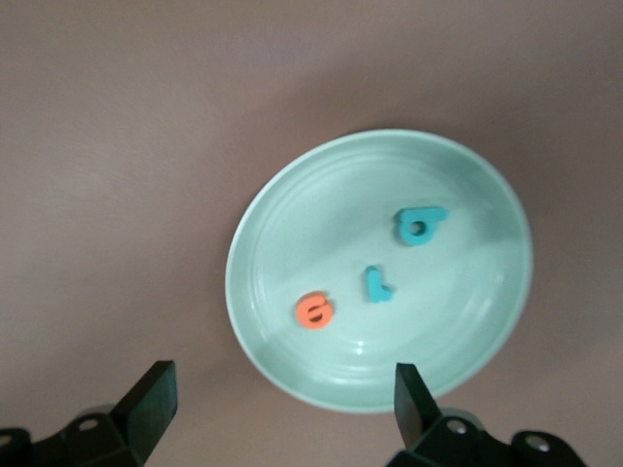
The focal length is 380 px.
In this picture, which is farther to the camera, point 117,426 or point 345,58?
point 345,58

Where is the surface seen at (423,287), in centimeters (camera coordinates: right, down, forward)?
(7.9, 3.8, 27.0)

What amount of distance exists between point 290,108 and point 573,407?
338 mm

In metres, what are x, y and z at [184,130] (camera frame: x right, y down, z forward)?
(-0.079, -0.064, 0.229)

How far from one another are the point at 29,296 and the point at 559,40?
38.2 centimetres

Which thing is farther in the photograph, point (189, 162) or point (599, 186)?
point (599, 186)

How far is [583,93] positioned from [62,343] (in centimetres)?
39.4

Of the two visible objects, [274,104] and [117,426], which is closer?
[117,426]

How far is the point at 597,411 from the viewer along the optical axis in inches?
12.66

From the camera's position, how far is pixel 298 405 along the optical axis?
0.991 ft

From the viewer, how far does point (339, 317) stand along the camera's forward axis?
0.272 meters

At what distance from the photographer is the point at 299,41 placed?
8.57 inches

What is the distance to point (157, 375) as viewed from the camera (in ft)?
0.444

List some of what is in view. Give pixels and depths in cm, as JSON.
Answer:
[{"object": "green plate", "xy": [428, 321], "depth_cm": 27.8}]

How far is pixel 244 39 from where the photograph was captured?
21.6cm

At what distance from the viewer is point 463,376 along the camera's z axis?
0.270m

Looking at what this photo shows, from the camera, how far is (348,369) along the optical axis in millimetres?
284

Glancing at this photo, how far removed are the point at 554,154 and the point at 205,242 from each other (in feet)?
0.786
